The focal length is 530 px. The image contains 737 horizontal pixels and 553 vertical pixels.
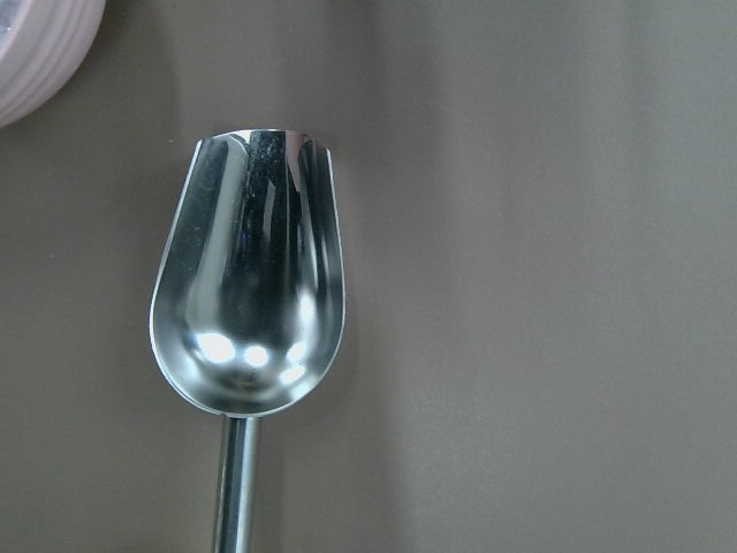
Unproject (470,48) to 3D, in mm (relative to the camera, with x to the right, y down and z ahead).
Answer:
(52, -117, 276)

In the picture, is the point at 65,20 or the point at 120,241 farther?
the point at 120,241

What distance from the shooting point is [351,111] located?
285 mm

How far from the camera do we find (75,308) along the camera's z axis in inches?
12.24

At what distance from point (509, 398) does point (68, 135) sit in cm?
28.8

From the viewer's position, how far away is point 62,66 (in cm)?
24.3

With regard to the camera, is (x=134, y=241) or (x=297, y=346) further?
(x=134, y=241)

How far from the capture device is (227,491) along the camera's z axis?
257 mm

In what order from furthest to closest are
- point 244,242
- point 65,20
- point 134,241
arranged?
point 134,241, point 244,242, point 65,20

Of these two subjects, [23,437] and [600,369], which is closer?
[600,369]

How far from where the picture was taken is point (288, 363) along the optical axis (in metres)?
0.27

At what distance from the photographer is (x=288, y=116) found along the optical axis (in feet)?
0.95

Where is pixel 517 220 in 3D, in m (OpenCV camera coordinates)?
(0.078, -0.029, 0.281)

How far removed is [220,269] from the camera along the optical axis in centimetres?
27.3

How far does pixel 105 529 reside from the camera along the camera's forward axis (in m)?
0.32

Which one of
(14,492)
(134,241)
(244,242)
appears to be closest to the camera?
(244,242)

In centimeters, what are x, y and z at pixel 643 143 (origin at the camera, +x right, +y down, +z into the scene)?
(14.0, -6.7, 27.2)

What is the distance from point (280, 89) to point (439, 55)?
0.09m

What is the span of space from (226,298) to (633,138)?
224 millimetres

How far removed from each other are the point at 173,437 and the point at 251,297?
10.7cm

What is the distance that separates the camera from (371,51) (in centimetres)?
28.1

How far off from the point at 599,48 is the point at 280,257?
194mm

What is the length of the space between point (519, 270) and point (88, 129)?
0.830ft
